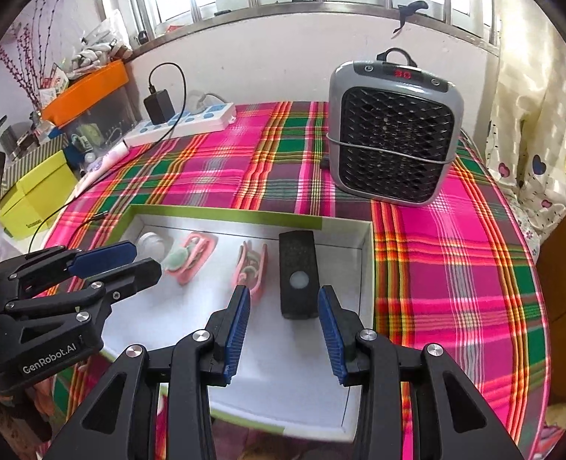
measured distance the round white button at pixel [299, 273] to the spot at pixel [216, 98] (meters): 0.43
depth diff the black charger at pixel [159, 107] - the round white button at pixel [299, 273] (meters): 0.19
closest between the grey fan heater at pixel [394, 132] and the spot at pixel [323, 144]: grey fan heater at pixel [394, 132]
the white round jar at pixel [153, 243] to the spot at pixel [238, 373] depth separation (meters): 0.05
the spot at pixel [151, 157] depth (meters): 0.34
